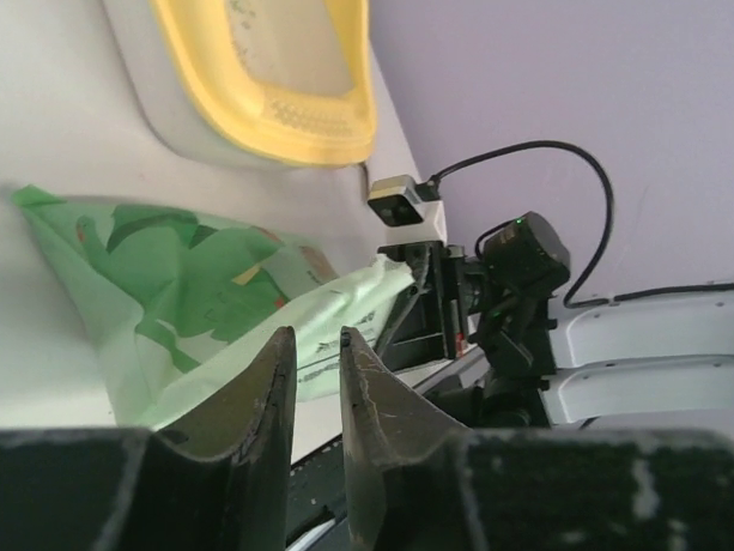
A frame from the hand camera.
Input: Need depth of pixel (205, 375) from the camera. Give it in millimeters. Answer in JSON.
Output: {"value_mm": 235}
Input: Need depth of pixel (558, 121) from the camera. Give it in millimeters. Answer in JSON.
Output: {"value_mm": 839}
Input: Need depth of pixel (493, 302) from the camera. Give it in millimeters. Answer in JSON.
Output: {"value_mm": 492}
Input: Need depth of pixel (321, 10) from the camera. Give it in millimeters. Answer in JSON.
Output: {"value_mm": 579}
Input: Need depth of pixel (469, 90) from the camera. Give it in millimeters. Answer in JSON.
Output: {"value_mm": 899}
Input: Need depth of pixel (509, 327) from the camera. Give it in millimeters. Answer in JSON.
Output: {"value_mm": 490}
